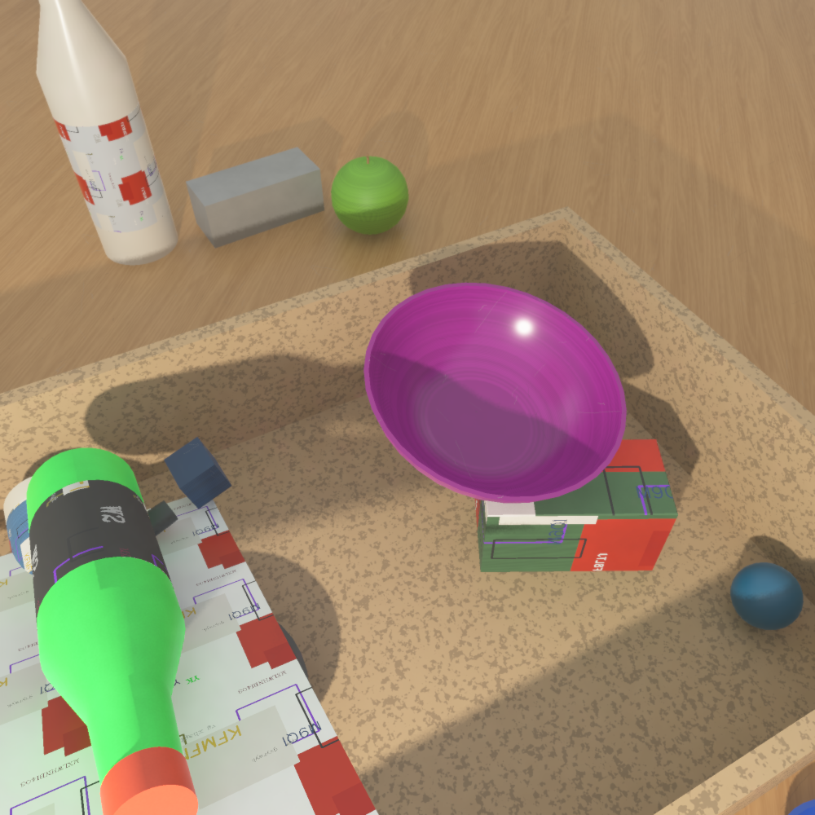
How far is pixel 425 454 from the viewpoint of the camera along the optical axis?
475mm

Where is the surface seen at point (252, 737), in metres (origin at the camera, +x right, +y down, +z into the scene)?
(-0.065, 0.139, 0.312)

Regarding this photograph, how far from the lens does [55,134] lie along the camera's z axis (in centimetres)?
94.2

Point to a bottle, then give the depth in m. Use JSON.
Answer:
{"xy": [110, 627], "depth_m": 0.303}

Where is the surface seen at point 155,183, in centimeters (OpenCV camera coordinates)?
(-24.6, -21.8, 72.5)

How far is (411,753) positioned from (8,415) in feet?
1.085

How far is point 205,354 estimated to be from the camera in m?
0.522

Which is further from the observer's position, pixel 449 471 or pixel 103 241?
pixel 103 241

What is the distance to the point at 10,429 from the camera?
48.8 cm

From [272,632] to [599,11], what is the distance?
1.161m

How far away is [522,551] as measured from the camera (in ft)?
1.640

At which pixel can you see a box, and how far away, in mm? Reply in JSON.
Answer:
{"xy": [585, 521], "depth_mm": 472}

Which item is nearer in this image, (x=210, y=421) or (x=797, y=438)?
(x=797, y=438)

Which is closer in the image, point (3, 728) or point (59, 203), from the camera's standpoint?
point (3, 728)

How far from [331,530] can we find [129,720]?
27.9 cm

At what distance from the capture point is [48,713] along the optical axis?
13.28 inches

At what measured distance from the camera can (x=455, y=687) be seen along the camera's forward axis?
0.468m

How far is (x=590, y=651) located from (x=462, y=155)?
2.047 ft

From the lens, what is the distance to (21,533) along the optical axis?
460 millimetres
